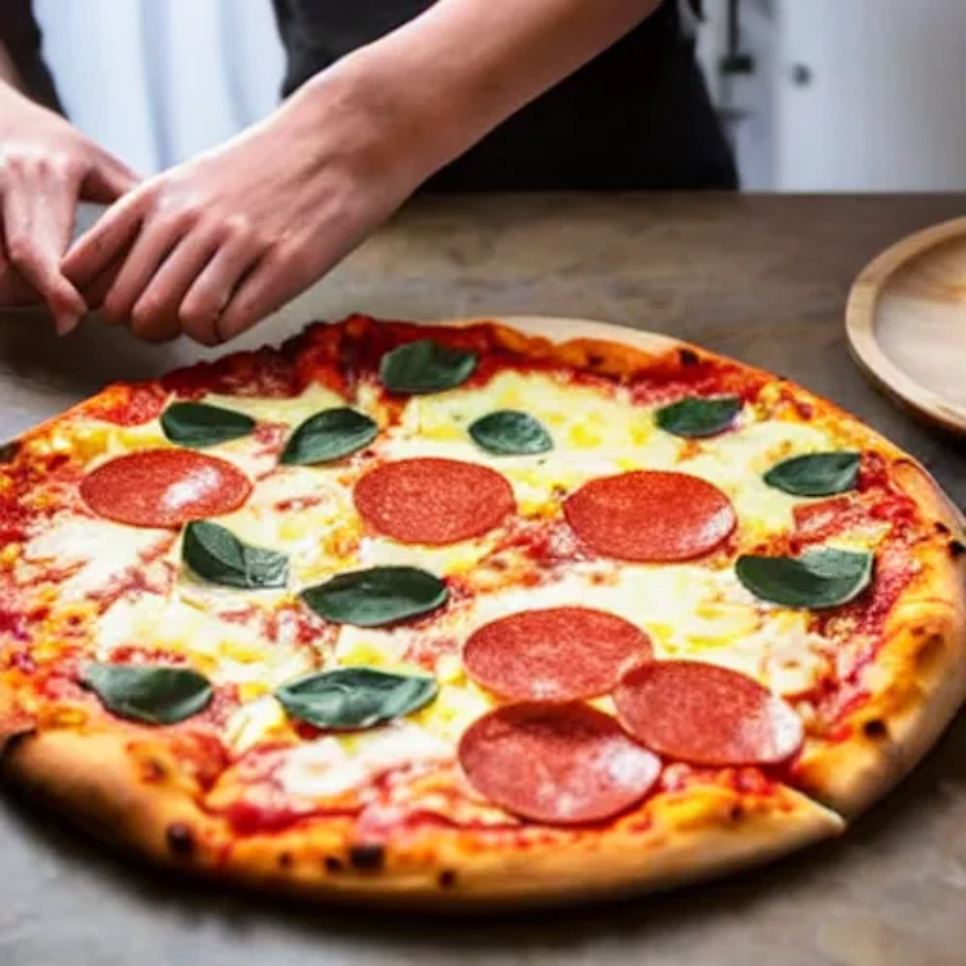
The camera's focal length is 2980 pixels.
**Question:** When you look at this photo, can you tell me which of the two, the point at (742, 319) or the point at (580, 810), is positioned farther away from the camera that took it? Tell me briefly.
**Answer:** The point at (742, 319) is the more distant one.

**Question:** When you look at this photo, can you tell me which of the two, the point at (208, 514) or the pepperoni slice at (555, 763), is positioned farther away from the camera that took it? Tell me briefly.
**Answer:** The point at (208, 514) is the more distant one.

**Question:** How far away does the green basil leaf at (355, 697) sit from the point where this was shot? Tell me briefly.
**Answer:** It's about 92.7 cm away.

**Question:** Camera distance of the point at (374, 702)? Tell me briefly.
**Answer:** Maybe 92.5 cm.

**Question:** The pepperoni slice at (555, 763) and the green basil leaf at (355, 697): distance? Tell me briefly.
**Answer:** I'd say 6.9 cm.

